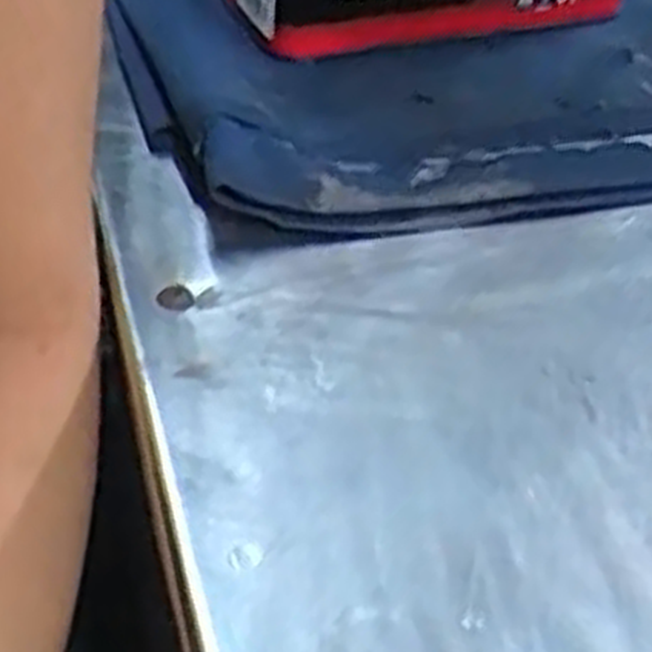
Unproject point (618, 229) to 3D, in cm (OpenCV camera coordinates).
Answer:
(9.6, -3.2, 40.4)

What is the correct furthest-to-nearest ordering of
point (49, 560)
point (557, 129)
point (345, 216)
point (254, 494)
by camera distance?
point (557, 129) → point (345, 216) → point (49, 560) → point (254, 494)

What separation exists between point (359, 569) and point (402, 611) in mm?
15

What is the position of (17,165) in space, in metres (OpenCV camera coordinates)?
(-0.074, -0.039, 0.283)

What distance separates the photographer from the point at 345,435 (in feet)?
1.036

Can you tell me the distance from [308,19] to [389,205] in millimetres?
103

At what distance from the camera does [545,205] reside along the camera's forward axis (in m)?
0.403

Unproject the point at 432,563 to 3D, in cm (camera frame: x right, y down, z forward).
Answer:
(2.4, 5.5, 28.4)

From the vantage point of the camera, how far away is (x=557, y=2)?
493 mm

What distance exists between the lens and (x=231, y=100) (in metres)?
0.404

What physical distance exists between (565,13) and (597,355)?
0.208 metres

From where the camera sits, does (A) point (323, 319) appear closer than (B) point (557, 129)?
Yes

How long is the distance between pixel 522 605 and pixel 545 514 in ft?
0.093

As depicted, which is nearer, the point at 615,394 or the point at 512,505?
the point at 512,505

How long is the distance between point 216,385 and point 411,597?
0.268 feet

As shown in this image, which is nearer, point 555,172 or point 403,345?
point 403,345

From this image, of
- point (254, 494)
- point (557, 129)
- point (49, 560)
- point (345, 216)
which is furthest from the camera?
point (557, 129)

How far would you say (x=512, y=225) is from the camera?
395 millimetres

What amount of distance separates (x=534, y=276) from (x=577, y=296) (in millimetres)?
16

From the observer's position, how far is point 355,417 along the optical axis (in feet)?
1.052

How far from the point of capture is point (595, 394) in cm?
33.2

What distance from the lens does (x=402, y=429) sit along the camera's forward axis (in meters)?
0.318

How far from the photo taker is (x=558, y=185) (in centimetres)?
41.6
